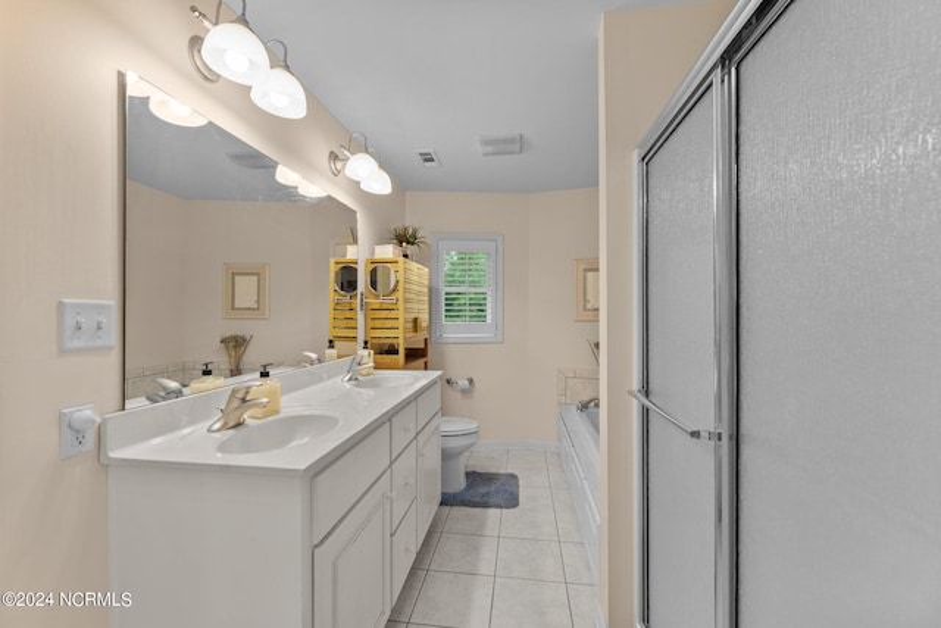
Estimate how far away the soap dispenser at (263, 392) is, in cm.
139.2
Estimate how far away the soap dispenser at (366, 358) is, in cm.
235.7
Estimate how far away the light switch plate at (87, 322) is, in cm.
95.3
